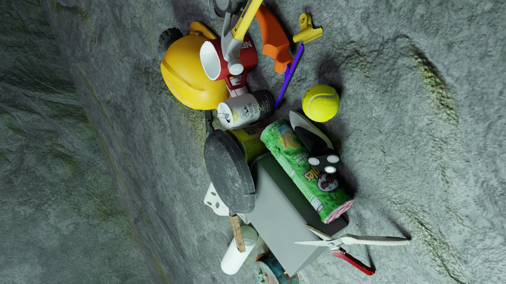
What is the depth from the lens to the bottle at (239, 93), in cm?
85.8
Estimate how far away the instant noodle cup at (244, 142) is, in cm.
82.4
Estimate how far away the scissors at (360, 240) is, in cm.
64.9
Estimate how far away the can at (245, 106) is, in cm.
78.6
